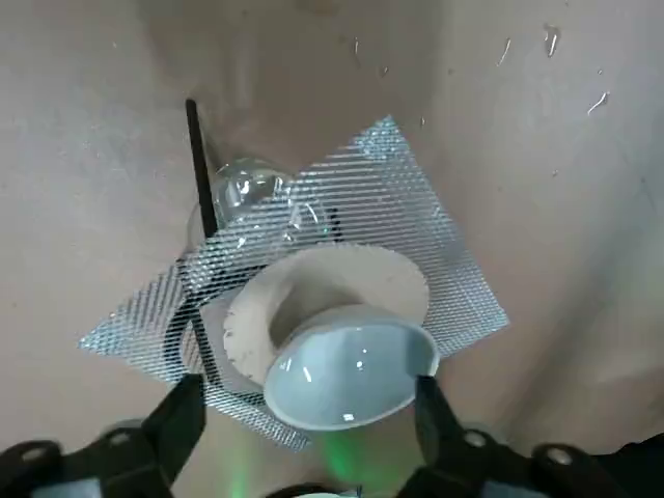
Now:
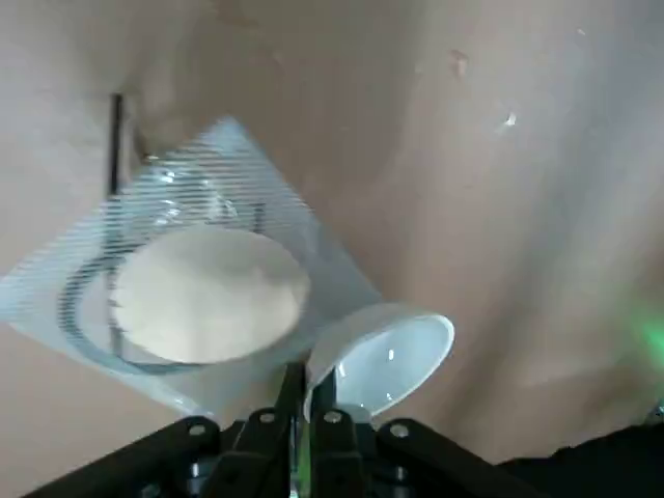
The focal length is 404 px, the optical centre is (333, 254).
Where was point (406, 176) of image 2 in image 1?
[485, 169]
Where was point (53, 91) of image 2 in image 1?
[125, 101]
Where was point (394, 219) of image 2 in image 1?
[471, 216]
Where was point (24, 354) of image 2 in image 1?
[95, 373]
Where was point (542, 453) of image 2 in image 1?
[608, 450]
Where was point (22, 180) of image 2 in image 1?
[93, 197]
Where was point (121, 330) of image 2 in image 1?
[232, 360]
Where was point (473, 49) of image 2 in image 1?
[568, 22]
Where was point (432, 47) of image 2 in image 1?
[522, 24]
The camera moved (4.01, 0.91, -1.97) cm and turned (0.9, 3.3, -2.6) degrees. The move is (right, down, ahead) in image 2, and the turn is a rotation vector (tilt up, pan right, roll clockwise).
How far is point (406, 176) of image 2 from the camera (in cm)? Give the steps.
Same point in image 1: (485, 169)
Lens distortion: small
With the camera's turn undone = (485, 169) rotated by (-0.9, -3.3, 2.6) degrees = (462, 184)
Shift in x = 462 − 406 = 56 px
Pixels from centre = 462 − 333 = 129 px
Depth = (focal length × move right − pixels from centre × move ahead) ÷ shift = (404 × 4.01 − 129 × (-1.97)) ÷ 56 = (1620.04 − (-254.13)) ÷ 56 = 1874.17 ÷ 56 = 33.5 cm
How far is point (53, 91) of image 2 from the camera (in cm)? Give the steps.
Same point in image 1: (125, 101)
Lens distortion: small
With the camera's turn undone = (125, 101) rotated by (-0.9, -3.3, 2.6) degrees = (103, 93)
Shift in x = 103 − 53 = 50 px
Pixels from centre = 103 − 333 = -230 px
Depth = (focal length × move right − pixels from centre × move ahead) ÷ shift = (404 × 4.01 − (-230) × (-1.97)) ÷ 50 = (1620.04 − 453.1) ÷ 50 = 1166.94 ÷ 50 = 23.3 cm
